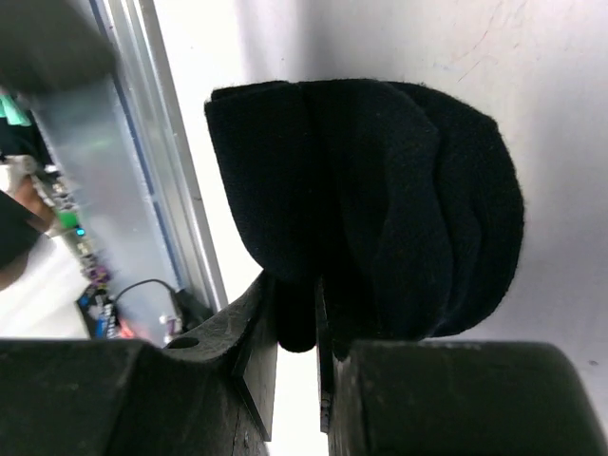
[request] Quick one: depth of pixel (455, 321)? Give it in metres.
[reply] 0.106 m.
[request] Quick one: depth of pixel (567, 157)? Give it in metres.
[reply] 0.080 m.
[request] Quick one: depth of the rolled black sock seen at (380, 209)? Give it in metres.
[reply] 0.108 m.
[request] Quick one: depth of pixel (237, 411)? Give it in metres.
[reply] 0.065 m.
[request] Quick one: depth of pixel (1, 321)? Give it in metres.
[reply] 1.095 m.
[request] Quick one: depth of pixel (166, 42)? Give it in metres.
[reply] 0.194 m.
